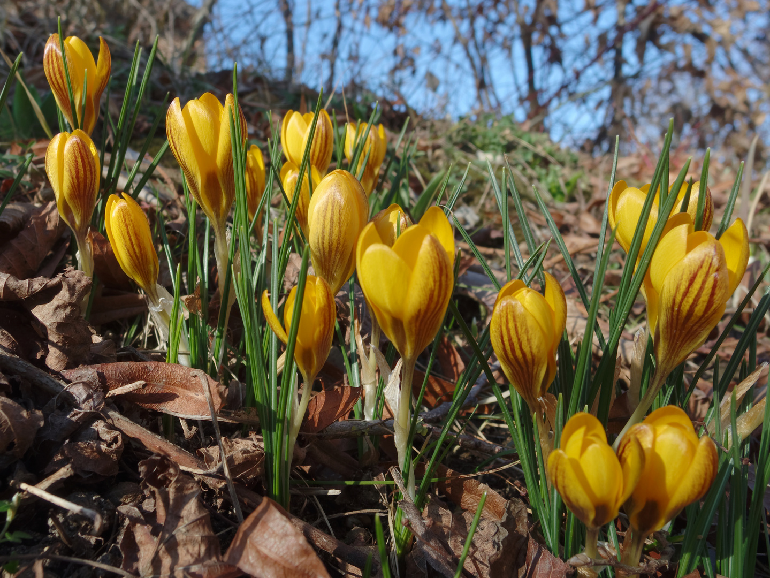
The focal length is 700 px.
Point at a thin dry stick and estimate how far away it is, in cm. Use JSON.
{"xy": [222, 450], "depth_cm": 18.2}
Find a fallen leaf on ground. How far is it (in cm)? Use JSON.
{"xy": [154, 386], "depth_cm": 20.5}
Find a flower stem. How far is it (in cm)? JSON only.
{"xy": [404, 423], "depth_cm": 18.4}
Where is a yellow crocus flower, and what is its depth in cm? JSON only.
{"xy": [665, 472], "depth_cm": 14.9}
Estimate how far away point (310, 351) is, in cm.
18.0
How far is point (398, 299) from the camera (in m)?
0.159
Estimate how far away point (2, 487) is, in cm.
17.8
